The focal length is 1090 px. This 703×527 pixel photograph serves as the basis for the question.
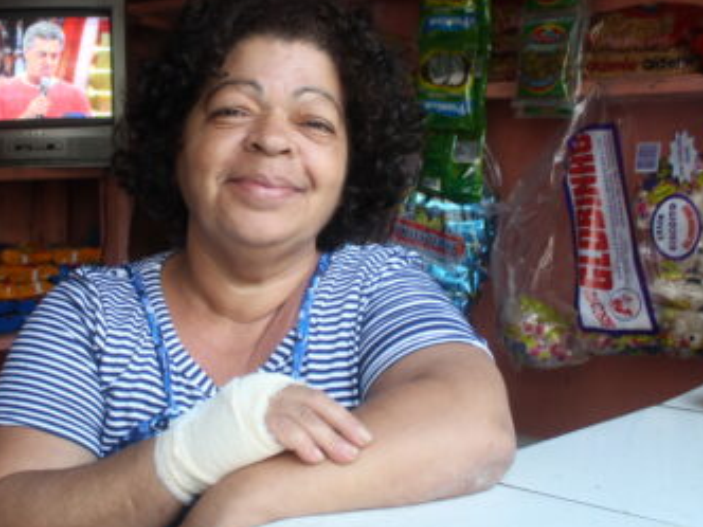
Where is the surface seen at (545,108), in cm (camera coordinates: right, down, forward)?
(39, -32, 225)

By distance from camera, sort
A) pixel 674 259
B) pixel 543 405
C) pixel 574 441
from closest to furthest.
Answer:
pixel 574 441
pixel 674 259
pixel 543 405

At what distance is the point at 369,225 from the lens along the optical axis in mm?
1561

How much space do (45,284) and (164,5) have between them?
79 centimetres

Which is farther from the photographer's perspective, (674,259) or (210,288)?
(674,259)

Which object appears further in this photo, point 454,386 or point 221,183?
point 221,183

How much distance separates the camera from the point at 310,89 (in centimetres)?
128

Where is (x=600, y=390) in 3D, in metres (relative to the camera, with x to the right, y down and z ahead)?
(0.55, 0.28, 2.46)

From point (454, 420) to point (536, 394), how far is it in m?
1.61

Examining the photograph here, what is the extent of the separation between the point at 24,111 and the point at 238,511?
191 centimetres

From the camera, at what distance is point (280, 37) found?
1.29m

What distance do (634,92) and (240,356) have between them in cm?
119

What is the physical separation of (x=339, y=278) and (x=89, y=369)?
325mm

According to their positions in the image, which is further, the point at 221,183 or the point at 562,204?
the point at 562,204

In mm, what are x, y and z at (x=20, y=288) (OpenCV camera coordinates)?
(-825, 63, 2648)

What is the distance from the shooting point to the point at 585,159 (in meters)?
2.26

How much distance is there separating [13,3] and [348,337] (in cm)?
166

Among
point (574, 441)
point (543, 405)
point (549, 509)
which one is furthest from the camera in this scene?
point (543, 405)

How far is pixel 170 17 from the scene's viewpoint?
2926mm

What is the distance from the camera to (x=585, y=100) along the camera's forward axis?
2235mm

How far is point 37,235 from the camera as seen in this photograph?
3117mm

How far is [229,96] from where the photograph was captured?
1.27 m

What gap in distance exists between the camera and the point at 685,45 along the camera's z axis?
82.5 inches
